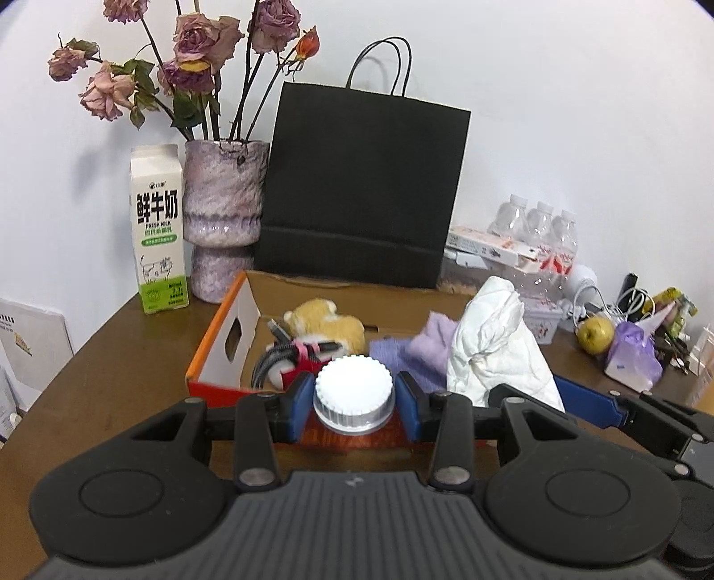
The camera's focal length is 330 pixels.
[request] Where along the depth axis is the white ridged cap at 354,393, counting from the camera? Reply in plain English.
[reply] Depth: 13.7 centimetres.
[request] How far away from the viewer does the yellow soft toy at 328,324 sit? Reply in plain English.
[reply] That's 36.4 centimetres.
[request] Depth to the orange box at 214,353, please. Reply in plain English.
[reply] It's about 28.0 centimetres away.
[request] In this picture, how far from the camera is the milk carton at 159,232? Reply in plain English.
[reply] The camera is 38.4 centimetres from the milk carton at 159,232.
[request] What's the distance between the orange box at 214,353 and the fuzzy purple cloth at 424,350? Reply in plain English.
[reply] Estimated: 20.1 centimetres.
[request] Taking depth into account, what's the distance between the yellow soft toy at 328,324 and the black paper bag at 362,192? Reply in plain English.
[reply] Somewhere around 18.1 centimetres.
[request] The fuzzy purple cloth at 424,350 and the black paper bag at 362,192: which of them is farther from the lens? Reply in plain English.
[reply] It would be the black paper bag.
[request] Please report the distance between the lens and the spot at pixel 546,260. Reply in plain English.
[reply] Close to 53.8 centimetres.
